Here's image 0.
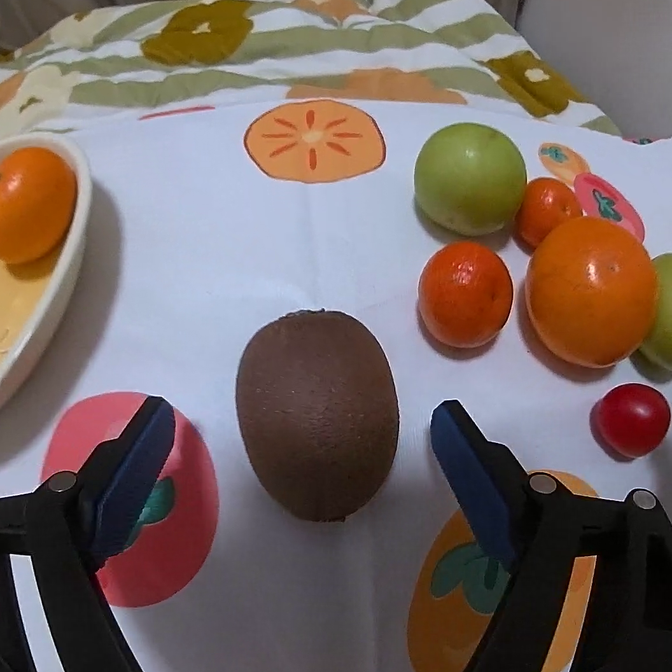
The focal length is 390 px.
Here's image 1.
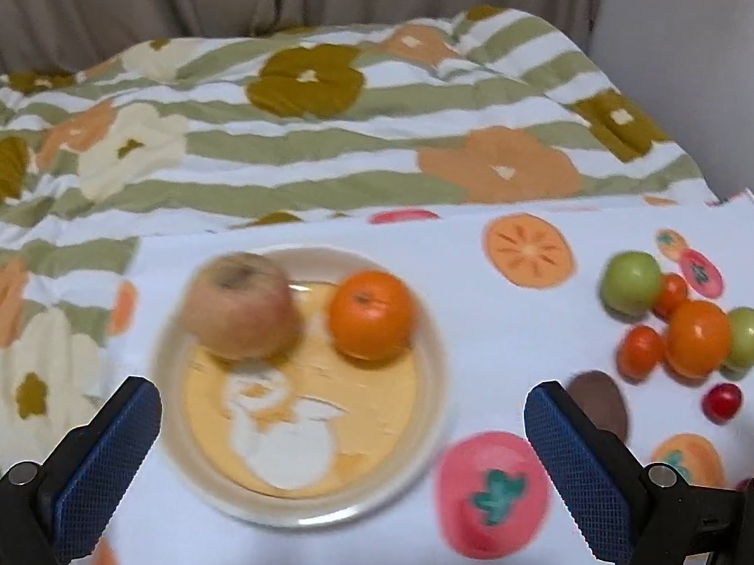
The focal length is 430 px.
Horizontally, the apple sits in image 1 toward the right.
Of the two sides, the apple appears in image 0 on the right.
